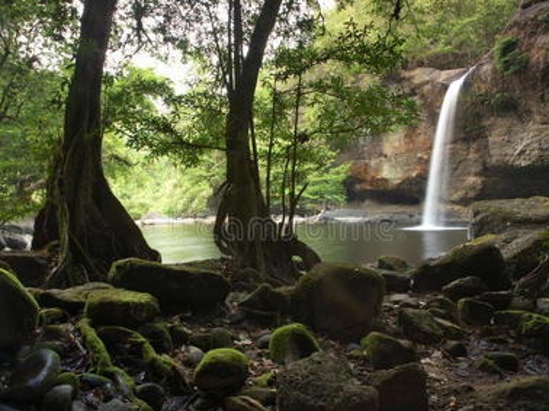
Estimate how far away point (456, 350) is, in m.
4.16
